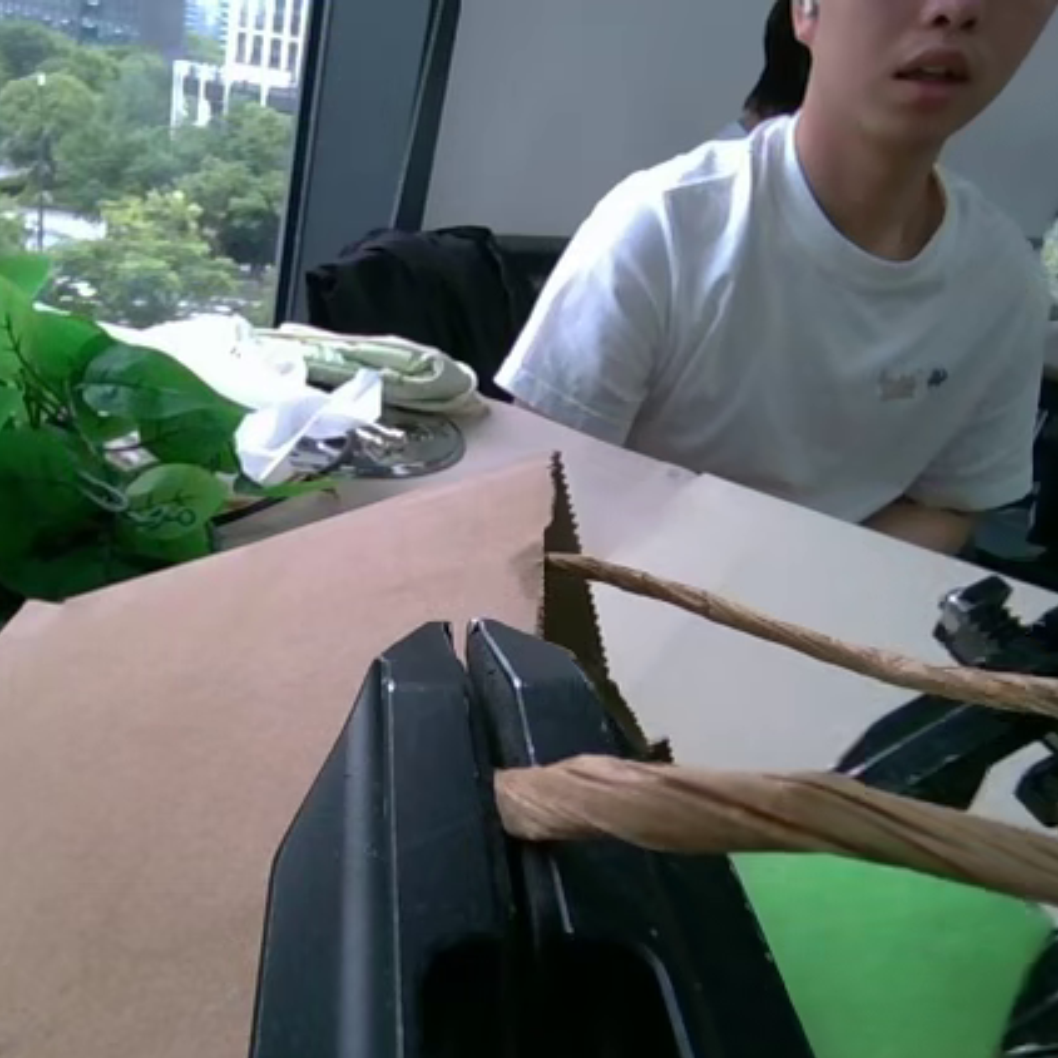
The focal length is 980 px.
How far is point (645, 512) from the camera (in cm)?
67.4
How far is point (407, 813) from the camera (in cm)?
6.3
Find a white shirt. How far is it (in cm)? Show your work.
Position in the image: (811, 302)
Edge pixels: (575, 237), (1037, 396)
Size in the image = sqrt((1037 - 575)^2 + (396 - 237)^2) = 489 px
True size: about 43.2 cm
Distance = focal length * true size / size in the image = 980 * 43.2 / 489 = 86.6 cm
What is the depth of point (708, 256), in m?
0.82
